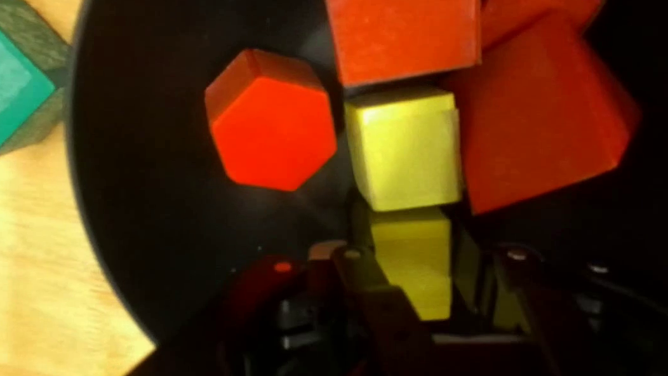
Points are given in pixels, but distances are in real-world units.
(1) Tell me how far it is between point (487, 78) and point (155, 296).
Solution: 12.1 cm
(2) How far is point (1, 220) beyond point (155, 296) as seen from the camera?
Solution: 5.1 cm
(3) What is the depth value of point (487, 78)?
Solution: 14.1 cm
(4) Tell me if point (532, 290) is farther away than point (46, 151). Reply YES or NO.
Solution: NO
